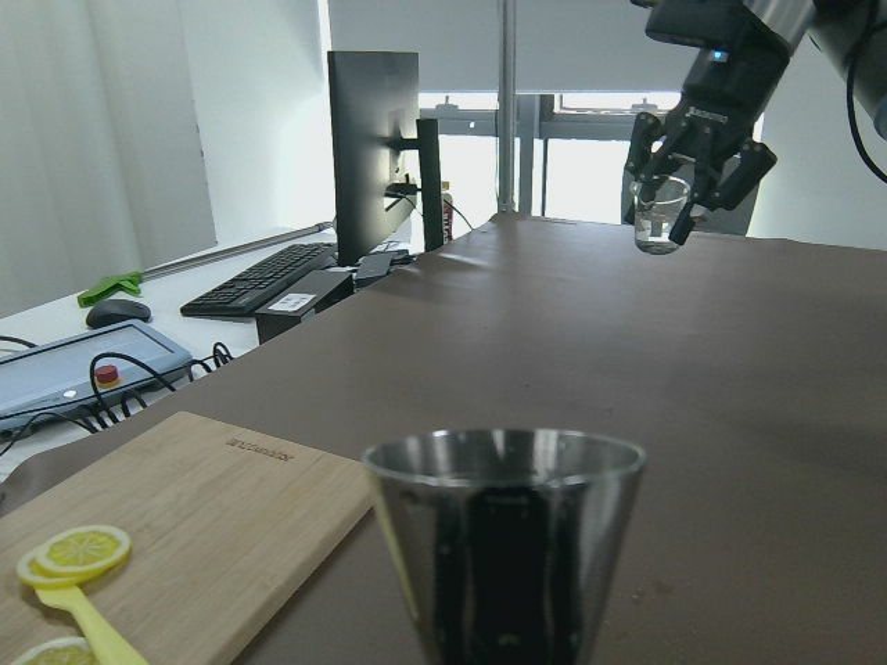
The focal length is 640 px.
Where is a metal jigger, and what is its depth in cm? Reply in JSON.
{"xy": [503, 520], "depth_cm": 9.0}
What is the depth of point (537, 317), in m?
0.90
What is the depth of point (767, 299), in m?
0.95
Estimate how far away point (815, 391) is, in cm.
69.3
